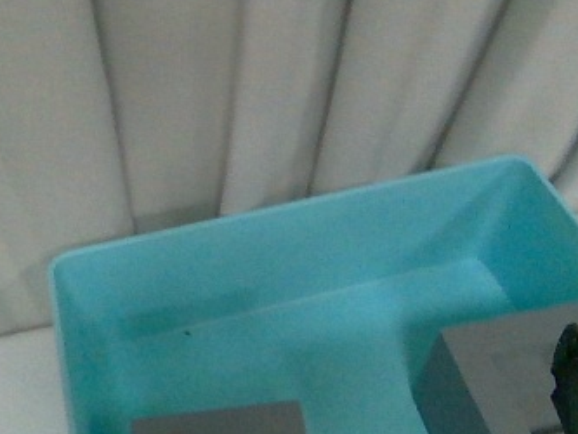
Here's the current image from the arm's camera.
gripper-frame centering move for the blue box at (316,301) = right: 8 cm, down: 25 cm
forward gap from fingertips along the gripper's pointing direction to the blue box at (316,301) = 31 cm
